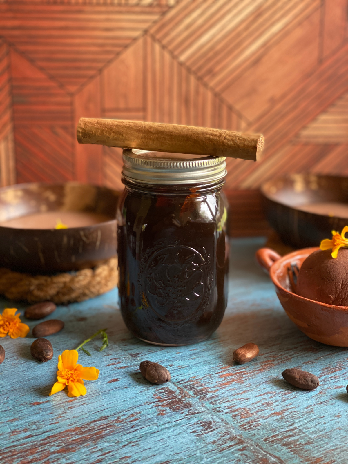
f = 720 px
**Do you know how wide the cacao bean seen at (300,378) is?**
roughly 12 mm

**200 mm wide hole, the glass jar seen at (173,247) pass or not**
Yes

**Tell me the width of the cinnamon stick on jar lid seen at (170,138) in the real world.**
I'd put it at 19 mm.

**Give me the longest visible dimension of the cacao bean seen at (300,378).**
My estimate is 25 mm.

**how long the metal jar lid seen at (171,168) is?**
It's 68 mm long.

